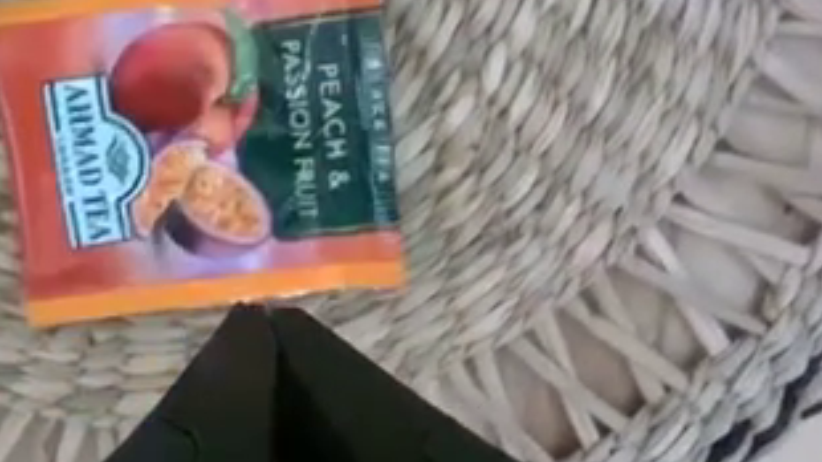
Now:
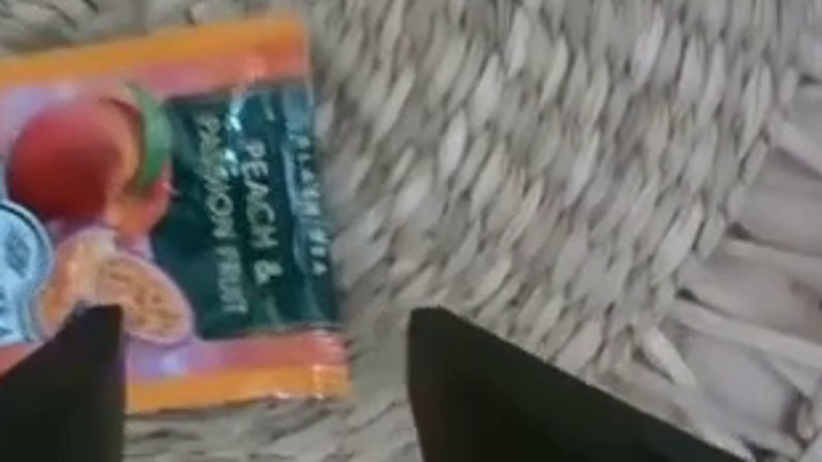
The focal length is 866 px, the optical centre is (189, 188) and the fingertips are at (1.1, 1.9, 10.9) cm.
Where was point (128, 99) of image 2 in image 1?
[220, 24]
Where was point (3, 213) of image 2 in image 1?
[107, 125]
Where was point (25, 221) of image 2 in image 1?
[126, 132]
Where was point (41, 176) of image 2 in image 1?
[141, 92]
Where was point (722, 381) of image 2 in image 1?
[705, 271]
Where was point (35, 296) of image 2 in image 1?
[133, 199]
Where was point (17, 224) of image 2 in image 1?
[119, 135]
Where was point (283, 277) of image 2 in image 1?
[351, 184]
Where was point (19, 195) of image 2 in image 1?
[122, 109]
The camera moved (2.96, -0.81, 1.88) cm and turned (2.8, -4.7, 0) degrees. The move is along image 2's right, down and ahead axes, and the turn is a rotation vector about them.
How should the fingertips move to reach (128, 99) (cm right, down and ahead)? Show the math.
Match in image 1: (220, 24)
Lens distortion: small
With the camera's turn undone = (220, 24) rotated by (-2.8, 4.7, 0) degrees = (291, 67)
Disparity in x = 291 - 128 = 163 px
Pixels from centre = 291 - 189 = 102 px
Depth = (focal length × move right - pixels from centre × move ahead) / disparity = (866 × 2.96 - 102 × 1.88) / 163 = (2563.36 - 191.76) / 163 = 2371.6 / 163 = 14.5 cm
Right of the camera = (x - centre x) × depth / focal length = (128 - 189) × 14.5 / 866 = -1.0 cm
Down from the camera = (y - centre y) × depth / focal length = (99 - 188) × 14.5 / 866 = -1.5 cm
From the fingertips = (right, down, depth) - fingertips = (-1.0, -1.5, 14.5) - (1.1, 1.9, 10.9) = (-2.1, -3.4, 3.6) cm
Between the fingers? no
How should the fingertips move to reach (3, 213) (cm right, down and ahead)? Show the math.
Match in image 1: (107, 125)
Lens distortion: small
With the camera's turn undone = (107, 125) rotated by (-2.8, 4.7, 0) degrees = (178, 168)
Disparity in x = 178 - 3 = 175 px
Pixels from centre = 178 - 189 = -11 px
Depth = (focal length × move right - pixels from centre × move ahead) / disparity = (866 × 2.96 - (-11) × 1.88) / 175 = (2563.36 - (-20.68)) / 175 = 2584.04 / 175 = 14.8 cm
Right of the camera = (x - centre x) × depth / focal length = (3 - 189) × 14.8 / 866 = -3.2 cm
Down from the camera = (y - centre y) × depth / focal length = (213 - 188) × 14.8 / 866 = 0.4 cm
From the fingertips = (right, down, depth) - fingertips = (-3.2, 0.4, 14.8) - (1.1, 1.9, 10.9) = (-4.3, -1.5, 3.9) cm
Between the fingers? no
